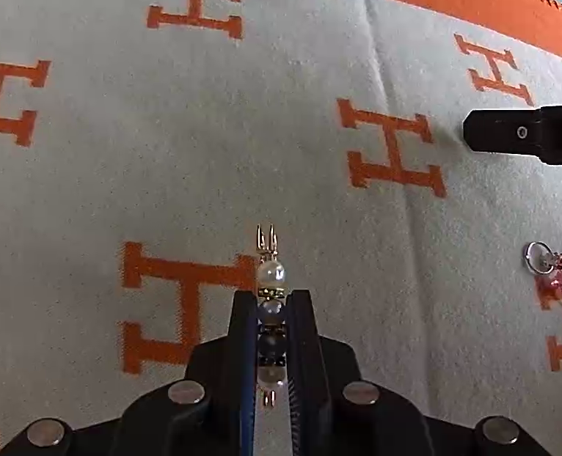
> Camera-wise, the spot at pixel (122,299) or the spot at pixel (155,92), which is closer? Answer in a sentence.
Of the two, the spot at pixel (122,299) and the spot at pixel (155,92), the one nearest the camera is the spot at pixel (122,299).
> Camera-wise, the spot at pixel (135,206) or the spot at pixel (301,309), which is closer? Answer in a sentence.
Of the two, the spot at pixel (135,206) and the spot at pixel (301,309), the one nearest the camera is the spot at pixel (301,309).
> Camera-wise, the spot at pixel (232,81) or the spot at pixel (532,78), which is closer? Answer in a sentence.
Of the two, the spot at pixel (232,81) and the spot at pixel (532,78), the one nearest the camera is the spot at pixel (232,81).
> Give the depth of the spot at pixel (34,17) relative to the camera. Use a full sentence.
The distance between the camera and the spot at pixel (34,17) comes out to 0.17 m.
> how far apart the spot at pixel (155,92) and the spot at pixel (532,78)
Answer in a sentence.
As the crow flies, the spot at pixel (155,92) to the spot at pixel (532,78) is 0.23 m.
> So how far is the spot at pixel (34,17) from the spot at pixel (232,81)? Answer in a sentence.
The vector from the spot at pixel (34,17) to the spot at pixel (232,81) has a length of 0.10 m.
